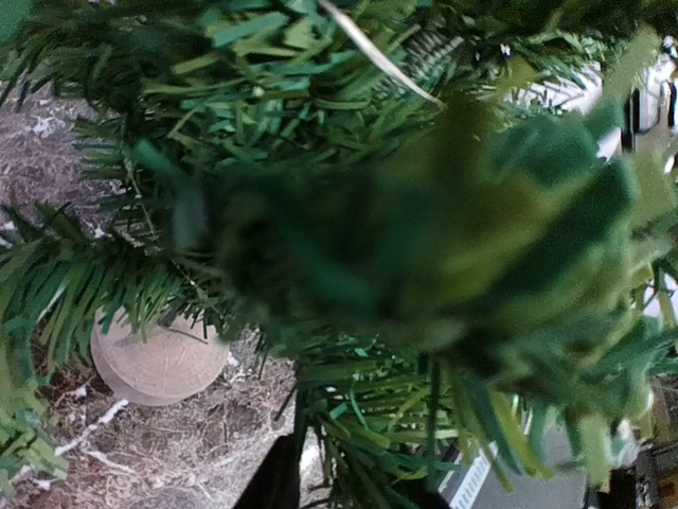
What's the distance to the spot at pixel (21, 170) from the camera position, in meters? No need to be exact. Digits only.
0.22
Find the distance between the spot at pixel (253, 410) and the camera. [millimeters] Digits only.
274
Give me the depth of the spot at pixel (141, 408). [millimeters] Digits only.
218
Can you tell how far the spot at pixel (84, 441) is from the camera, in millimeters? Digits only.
180
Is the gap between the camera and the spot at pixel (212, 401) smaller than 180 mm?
no
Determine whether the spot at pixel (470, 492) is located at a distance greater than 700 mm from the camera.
no
